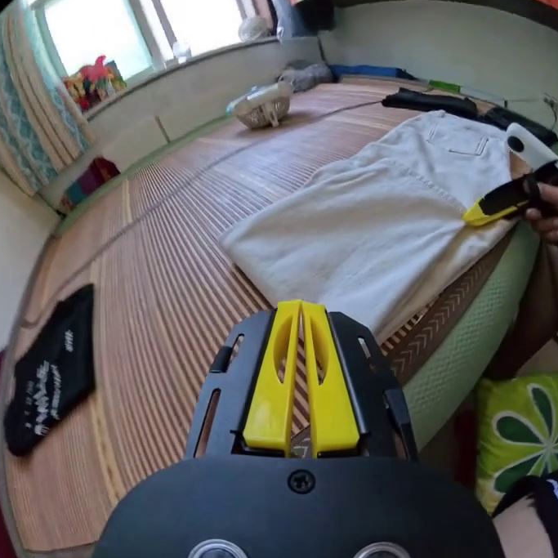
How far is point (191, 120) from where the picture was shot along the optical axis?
69.55 inches

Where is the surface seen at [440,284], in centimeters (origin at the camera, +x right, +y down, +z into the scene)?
(24.6, 0.3, 29.8)

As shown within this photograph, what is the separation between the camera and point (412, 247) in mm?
326

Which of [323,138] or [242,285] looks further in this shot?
[323,138]

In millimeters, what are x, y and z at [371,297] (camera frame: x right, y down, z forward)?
(122, 23, 288)

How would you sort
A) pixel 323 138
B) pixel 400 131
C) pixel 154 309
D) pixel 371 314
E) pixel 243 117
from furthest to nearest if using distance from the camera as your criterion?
pixel 243 117
pixel 323 138
pixel 400 131
pixel 154 309
pixel 371 314

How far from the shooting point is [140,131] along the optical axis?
1.595 meters

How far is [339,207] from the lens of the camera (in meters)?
0.386

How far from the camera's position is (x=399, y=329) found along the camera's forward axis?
0.293 m

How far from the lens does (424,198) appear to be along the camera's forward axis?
37.4 cm

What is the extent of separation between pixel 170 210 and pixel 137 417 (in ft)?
2.064

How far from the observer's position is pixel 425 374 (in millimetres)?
254

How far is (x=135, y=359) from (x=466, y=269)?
61.2cm

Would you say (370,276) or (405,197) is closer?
(370,276)

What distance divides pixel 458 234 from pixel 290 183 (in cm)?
40.9

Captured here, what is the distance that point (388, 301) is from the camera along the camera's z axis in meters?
0.278

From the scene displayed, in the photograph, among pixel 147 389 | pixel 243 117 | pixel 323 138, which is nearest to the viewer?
pixel 147 389

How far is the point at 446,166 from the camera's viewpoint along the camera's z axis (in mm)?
463

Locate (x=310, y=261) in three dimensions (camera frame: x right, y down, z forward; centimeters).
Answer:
(4.8, -2.8, 34.4)

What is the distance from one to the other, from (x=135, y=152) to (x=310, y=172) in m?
1.942

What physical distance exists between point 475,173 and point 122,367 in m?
0.913

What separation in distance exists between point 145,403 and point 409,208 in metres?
0.569

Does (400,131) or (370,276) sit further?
(400,131)
